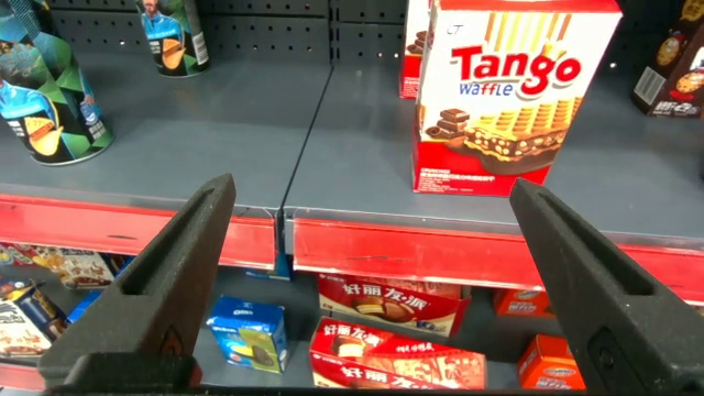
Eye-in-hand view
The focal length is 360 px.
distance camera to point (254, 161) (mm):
323
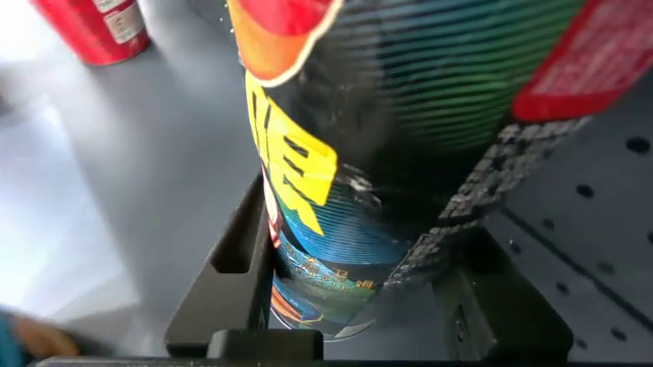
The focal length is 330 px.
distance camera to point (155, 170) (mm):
267
